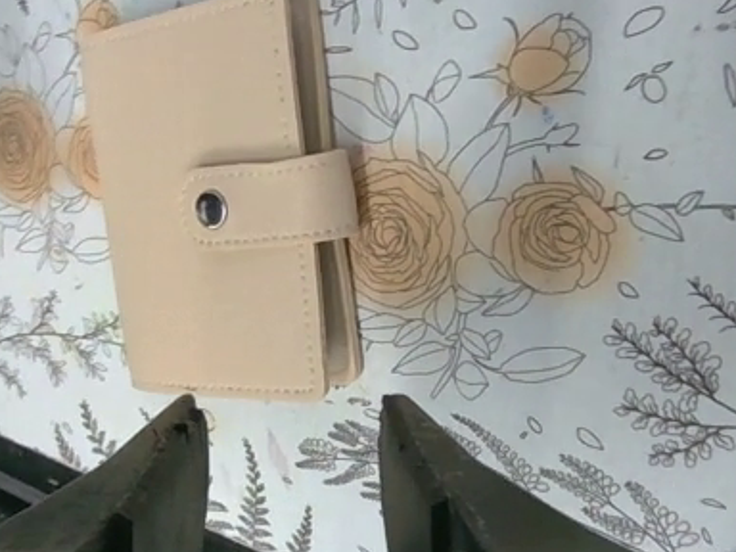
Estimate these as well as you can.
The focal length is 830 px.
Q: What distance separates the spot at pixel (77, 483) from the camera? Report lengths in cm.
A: 9.9 centimetres
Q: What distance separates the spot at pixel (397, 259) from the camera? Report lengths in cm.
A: 21.4 centimetres
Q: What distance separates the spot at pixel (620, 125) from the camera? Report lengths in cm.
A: 18.3 centimetres
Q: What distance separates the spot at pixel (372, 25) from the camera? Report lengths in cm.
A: 20.7 centimetres
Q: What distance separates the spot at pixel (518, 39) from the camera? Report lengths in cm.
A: 19.0 centimetres
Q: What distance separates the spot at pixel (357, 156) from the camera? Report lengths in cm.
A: 21.5 centimetres
